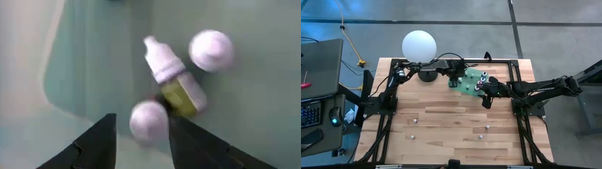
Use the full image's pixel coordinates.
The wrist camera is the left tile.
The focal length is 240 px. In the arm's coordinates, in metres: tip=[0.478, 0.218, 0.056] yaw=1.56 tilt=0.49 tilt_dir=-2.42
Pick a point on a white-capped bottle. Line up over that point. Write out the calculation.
White-capped bottle: at (147, 120)
Going straight down, the gripper lands at: (149, 126)
Gap right in the picture ≈ -0.001 m
Gap up in the picture ≈ 0.003 m
Picture right, in the arm's axes = (cos(yaw), sin(yaw)) = (cos(1.56), sin(1.56)) = (0.011, 1.000)
Picture up, in the arm's axes = (-sin(yaw), cos(yaw)) = (-1.000, 0.011)
Move = gap right × picture right + gap up × picture up = -0.001 × (0.011, 1.000) + 0.003 × (-1.000, 0.011) = (-0.003, -0.001) m
Target = tip + move = (0.478, 0.218) + (-0.003, -0.001) = (0.475, 0.217) m
Distance to move = √((-0.003)² + (-0.001)²) = 0.003 m
Lined up before moving (within 0.02 m)? 0.003 < 0.02, so yes
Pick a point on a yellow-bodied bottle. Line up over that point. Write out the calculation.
Yellow-bodied bottle: at (178, 82)
Going straight down, the gripper lands at: (149, 126)
Gap right in the picture ≈ 0.011 m
Gap up in the picture ≈ 0.021 m
Picture right, in the arm's axes = (cos(yaw), sin(yaw)) = (cos(1.56), sin(1.56)) = (0.011, 1.000)
Picture up, in the arm's axes = (-sin(yaw), cos(yaw)) = (-1.000, 0.011)
Move = gap right × picture right + gap up × picture up = 0.011 × (0.011, 1.000) + 0.021 × (-1.000, 0.011) = (-0.021, 0.011) m
Target = tip + move = (0.478, 0.218) + (-0.021, 0.011) = (0.457, 0.229) m
Distance to move = √((-0.021)² + 0.011²) = 0.024 m
Lined up before moving (within 0.02 m)? 0.024 ≥ 0.02, so no
